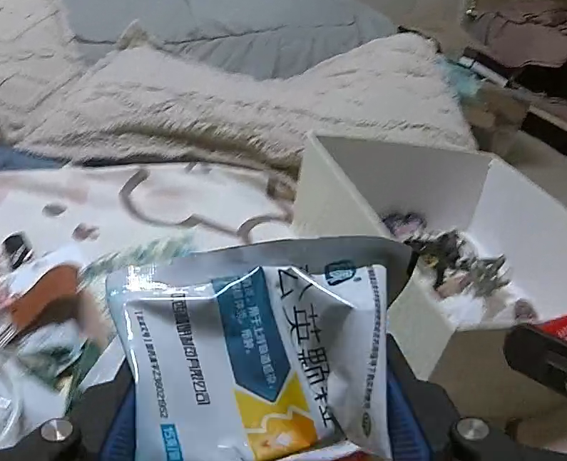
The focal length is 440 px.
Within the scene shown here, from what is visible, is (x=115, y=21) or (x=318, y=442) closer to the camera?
(x=318, y=442)

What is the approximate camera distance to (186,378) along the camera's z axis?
98mm

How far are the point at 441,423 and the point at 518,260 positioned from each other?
477 mm

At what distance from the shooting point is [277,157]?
55.0cm

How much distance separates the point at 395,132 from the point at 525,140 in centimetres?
87.4

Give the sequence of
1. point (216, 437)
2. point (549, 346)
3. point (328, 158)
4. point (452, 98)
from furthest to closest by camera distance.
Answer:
1. point (452, 98)
2. point (328, 158)
3. point (549, 346)
4. point (216, 437)

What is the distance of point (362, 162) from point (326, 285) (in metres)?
0.402

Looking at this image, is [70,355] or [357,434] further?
[70,355]

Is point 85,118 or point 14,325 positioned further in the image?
point 85,118

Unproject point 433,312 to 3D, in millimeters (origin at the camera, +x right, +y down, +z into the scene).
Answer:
(83, 45, 230)

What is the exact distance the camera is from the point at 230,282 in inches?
4.28

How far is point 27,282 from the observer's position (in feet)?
1.064

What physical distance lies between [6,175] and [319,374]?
49.1 centimetres

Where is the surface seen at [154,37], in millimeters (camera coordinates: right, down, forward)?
(-266, -405, 829)

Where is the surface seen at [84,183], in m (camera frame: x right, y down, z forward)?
(-0.230, -0.056, 0.471)

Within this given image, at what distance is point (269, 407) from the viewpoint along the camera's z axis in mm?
100

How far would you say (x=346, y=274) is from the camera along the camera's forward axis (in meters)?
0.113

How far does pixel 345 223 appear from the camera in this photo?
14.04 inches

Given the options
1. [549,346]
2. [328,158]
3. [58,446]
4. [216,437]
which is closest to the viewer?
[58,446]

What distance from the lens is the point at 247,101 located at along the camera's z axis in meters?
0.633

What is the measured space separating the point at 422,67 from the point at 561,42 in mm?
806

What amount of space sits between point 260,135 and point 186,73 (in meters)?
0.248

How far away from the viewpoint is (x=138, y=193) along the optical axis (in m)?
0.482
